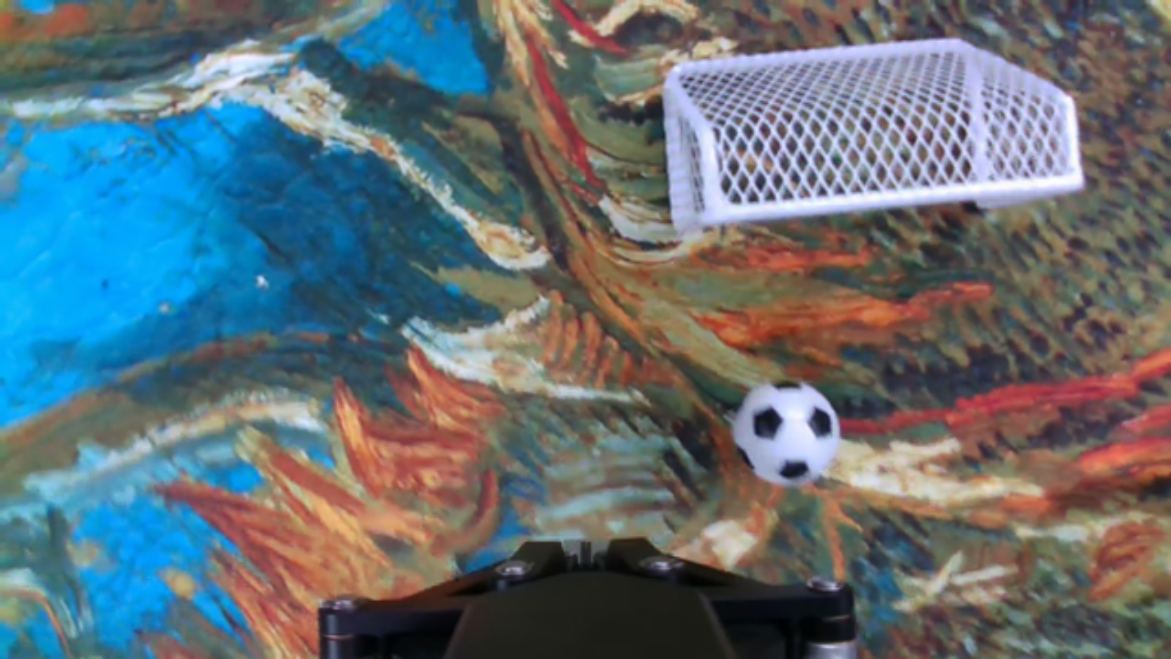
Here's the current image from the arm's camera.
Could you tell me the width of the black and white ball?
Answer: Roughly 3.4 cm.
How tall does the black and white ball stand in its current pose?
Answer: Its top is 3.4 cm up.
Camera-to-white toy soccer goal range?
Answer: Around 29.2 cm.
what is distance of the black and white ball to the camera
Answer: Roughly 26.7 cm.
